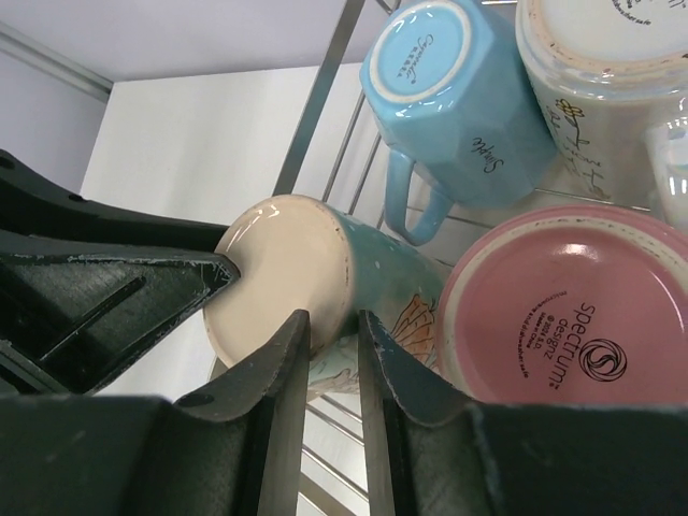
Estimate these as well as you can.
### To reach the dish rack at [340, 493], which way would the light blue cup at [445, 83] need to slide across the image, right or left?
left

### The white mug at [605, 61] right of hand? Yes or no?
yes

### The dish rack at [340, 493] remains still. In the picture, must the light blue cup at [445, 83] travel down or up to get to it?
down

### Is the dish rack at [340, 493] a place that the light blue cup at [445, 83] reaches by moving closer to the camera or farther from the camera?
farther

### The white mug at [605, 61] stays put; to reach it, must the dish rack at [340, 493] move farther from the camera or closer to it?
closer

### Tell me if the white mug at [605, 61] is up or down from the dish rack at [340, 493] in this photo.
up

